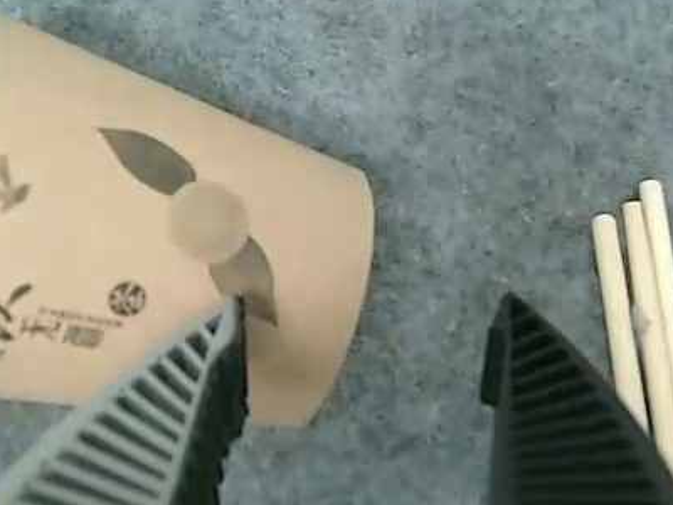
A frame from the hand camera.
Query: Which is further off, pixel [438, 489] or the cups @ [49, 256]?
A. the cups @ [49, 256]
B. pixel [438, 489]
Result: B
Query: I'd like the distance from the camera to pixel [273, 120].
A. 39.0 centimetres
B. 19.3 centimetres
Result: B
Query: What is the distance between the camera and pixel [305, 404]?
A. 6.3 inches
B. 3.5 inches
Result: A
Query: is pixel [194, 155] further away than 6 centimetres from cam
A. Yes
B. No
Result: A
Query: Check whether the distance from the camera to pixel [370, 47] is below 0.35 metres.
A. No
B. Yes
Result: B
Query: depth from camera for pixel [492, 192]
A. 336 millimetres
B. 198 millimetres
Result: B
